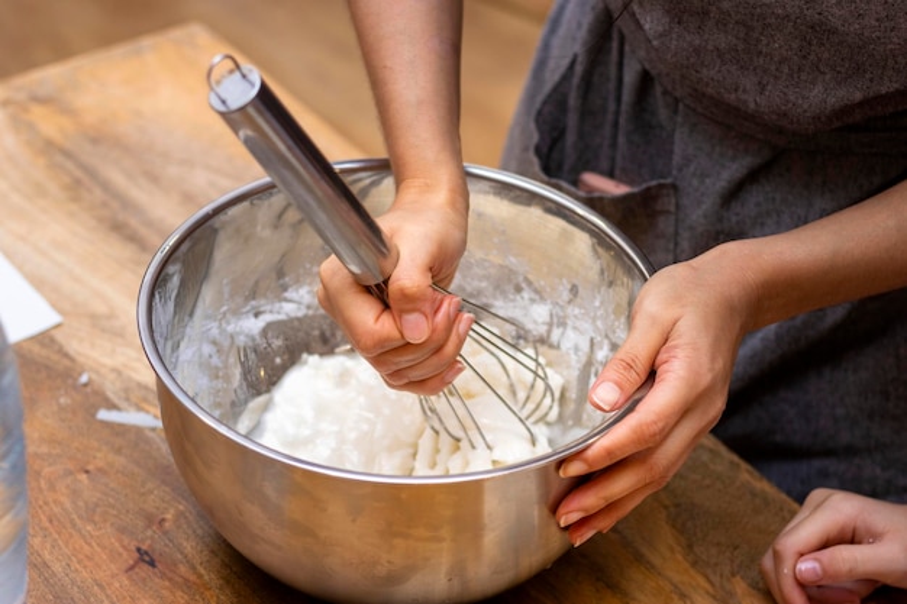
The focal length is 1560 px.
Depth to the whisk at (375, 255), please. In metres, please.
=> 0.831 m
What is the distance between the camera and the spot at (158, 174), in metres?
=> 1.192 m
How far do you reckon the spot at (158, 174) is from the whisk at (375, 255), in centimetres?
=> 41.2 cm
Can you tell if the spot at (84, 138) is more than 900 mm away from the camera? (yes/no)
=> yes
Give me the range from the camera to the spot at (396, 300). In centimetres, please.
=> 85.3 cm
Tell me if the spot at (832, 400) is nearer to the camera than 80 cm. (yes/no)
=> no
